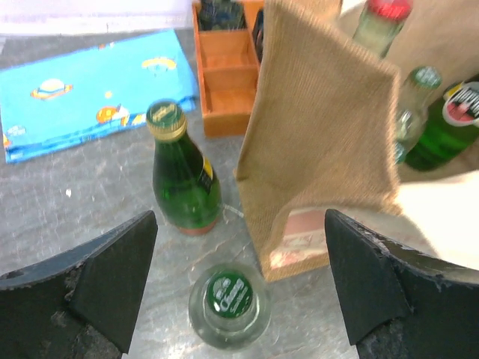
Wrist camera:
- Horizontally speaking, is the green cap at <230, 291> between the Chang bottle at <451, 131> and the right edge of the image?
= no
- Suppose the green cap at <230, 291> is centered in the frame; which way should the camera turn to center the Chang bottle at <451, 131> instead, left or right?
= right
